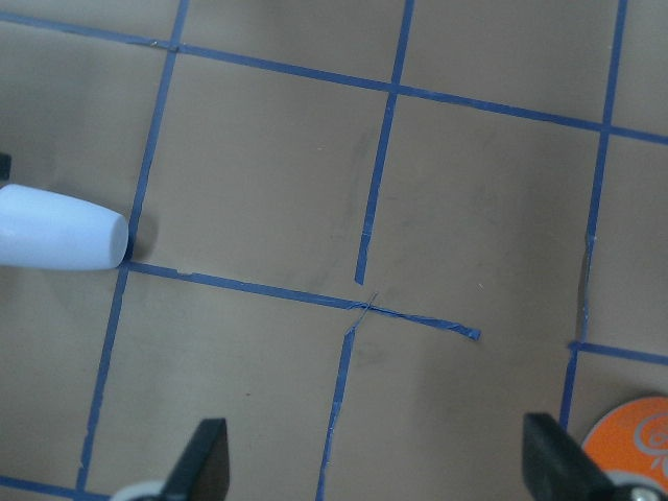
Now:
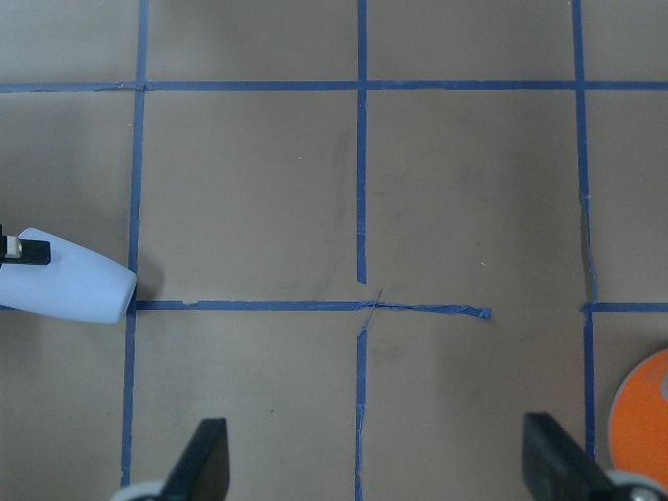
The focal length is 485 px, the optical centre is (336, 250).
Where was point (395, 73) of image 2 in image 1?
[428, 82]
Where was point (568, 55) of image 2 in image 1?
[599, 97]
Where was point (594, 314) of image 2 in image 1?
[580, 353]
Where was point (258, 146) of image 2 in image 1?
[280, 129]
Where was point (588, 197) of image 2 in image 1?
[594, 238]
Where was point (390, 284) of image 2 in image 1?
[387, 289]
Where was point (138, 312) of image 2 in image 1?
[130, 273]
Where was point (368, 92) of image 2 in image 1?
[399, 96]
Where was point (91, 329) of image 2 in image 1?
[79, 281]
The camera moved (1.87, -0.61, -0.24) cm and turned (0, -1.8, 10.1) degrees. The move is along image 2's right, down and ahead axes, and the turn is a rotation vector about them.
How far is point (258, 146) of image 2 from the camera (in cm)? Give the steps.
Match in image 1: (280, 129)
Lens distortion: small
Without the rotation = (280, 129) rotated by (0, 1.8, -10.1) degrees = (275, 140)
Disparity in x = 275 - 258 = 17 px
Pixels from centre = 275 - 336 = -61 px
Depth = (focal length × move right - pixels from centre × move ahead) / disparity = (485 × 1.87 - (-61) × (-0.24)) / 17 = (906.95 - 14.64) / 17 = 892.31 / 17 = 52.5 cm
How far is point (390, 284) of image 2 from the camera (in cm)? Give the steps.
Match in image 1: (387, 289)
Lens distortion: small
Without the rotation = (387, 289) rotated by (0, 1.8, -10.1) degrees = (408, 278)
Disparity in x = 408 - 390 = 18 px
Pixels from centre = 408 - 336 = 72 px
Depth = (focal length × move right - pixels from centre × move ahead) / disparity = (485 × 1.87 - 72 × (-0.24)) / 18 = (906.95 - (-17.28)) / 18 = 924.23 / 18 = 51.3 cm
